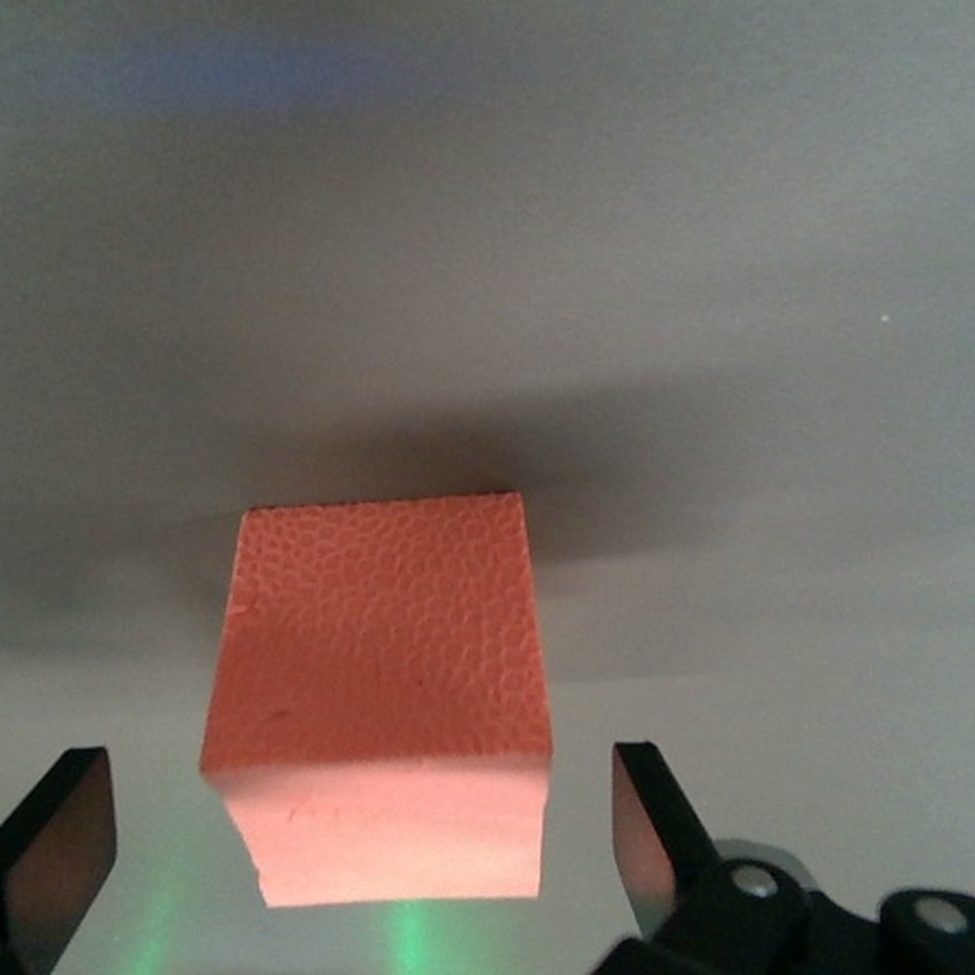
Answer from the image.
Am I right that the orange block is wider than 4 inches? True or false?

false

